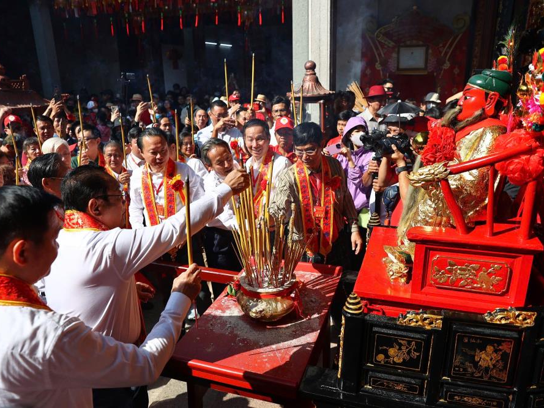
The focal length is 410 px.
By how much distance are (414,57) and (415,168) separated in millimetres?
6576

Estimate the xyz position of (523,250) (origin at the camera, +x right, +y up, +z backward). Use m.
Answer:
(0.88, -0.16, -1.42)

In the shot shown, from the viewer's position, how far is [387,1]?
7.40 m

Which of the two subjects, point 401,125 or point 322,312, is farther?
point 401,125

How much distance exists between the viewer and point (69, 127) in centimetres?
552

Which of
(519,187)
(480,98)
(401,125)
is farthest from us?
(401,125)

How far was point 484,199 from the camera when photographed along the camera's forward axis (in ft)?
5.68

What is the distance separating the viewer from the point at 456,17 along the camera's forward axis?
7.28 metres

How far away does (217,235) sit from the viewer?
3084mm

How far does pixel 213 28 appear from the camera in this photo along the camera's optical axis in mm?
14264

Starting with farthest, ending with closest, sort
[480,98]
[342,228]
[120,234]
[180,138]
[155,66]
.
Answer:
[155,66]
[180,138]
[342,228]
[480,98]
[120,234]

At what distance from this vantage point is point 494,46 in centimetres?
664

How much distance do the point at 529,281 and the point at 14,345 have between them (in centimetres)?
182

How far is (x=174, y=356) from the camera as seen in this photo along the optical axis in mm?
1693

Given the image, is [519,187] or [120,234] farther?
[519,187]

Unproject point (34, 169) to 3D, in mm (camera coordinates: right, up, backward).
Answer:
(-1352, 195, -2344)

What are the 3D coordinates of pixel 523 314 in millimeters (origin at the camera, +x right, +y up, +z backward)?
(791, -346, -1268)

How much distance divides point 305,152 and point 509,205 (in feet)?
3.95

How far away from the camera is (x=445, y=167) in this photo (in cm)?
143

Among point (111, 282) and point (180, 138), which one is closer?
point (111, 282)

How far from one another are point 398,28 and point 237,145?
16.9 feet

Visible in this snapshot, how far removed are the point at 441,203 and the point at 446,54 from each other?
6833mm

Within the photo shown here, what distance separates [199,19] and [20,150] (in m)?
9.81
